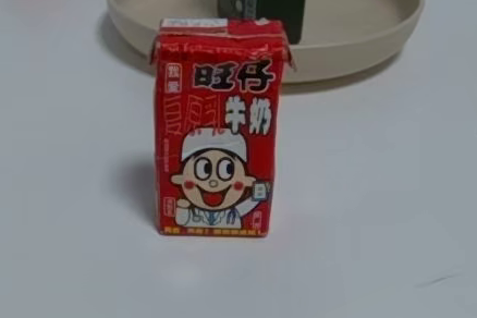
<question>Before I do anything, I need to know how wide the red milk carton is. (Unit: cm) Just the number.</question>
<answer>4.9</answer>
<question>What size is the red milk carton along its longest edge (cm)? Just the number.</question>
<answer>9.2</answer>
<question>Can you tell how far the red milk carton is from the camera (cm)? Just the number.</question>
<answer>28.5</answer>
